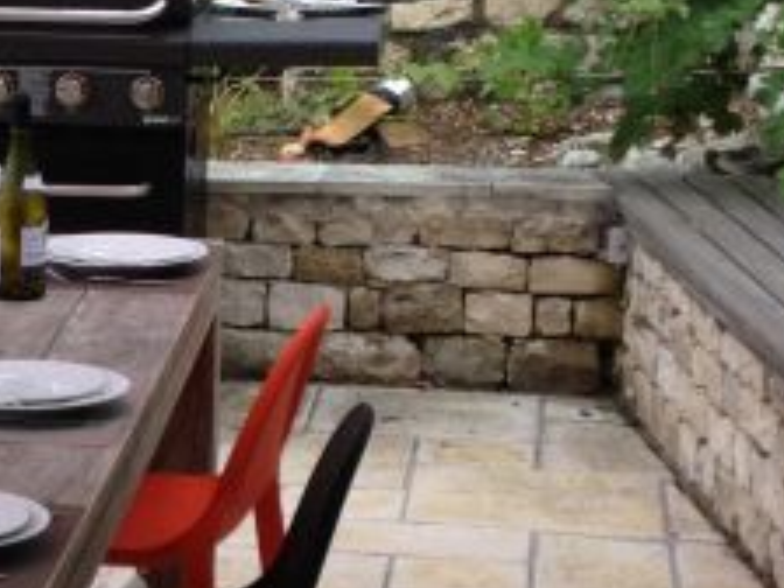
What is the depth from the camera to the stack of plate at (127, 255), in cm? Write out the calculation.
Edge pixels: (45, 255), (207, 255)
Actual size across the view ~ 25.7 cm
Apparent size = 207 - 45 = 162 px
Focal length ~ 2300 px
Depth = focal length * actual size / apparent size = 2300 * 25.7 / 162 = 364.9 cm
